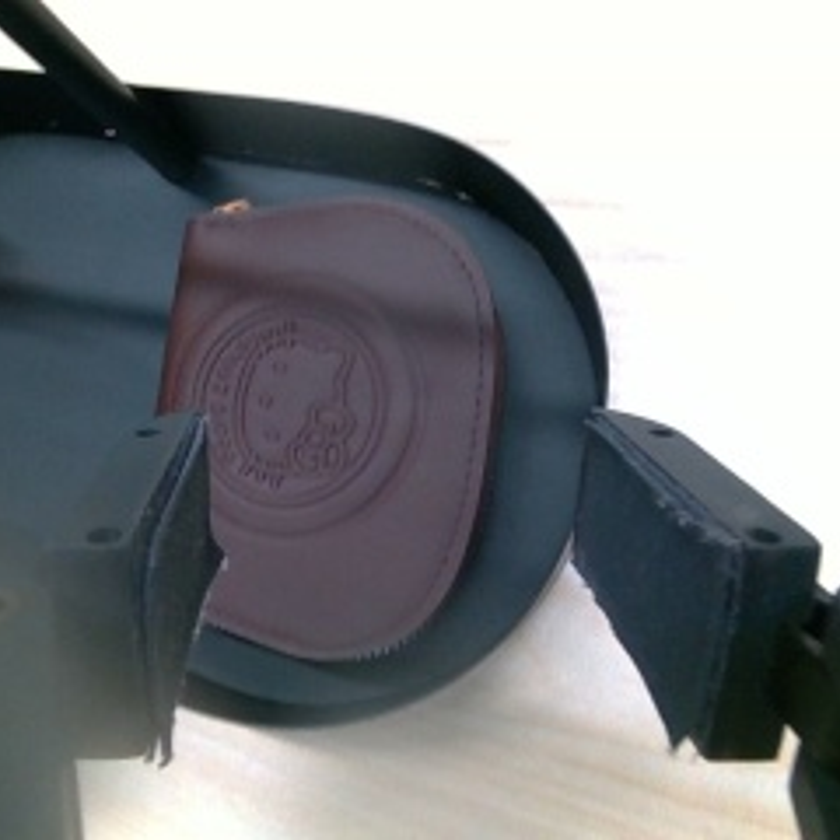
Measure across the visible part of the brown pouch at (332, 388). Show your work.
Actual span: about 10.7 cm
Edge pixels: (332, 204), (332, 656)
Span in the image = 656 - 204 = 452 px
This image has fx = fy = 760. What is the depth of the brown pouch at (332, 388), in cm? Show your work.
Distance from the camera = focal length * actual span / span in the image = 760 * 10.7 / 452 = 18.0 cm
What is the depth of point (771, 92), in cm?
19.1
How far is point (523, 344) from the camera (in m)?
0.196
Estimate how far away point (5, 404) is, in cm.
24.4
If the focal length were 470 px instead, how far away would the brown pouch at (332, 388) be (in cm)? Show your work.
Distance from the camera = focal length * actual span / span in the image = 470 * 10.7 / 452 = 11.1 cm
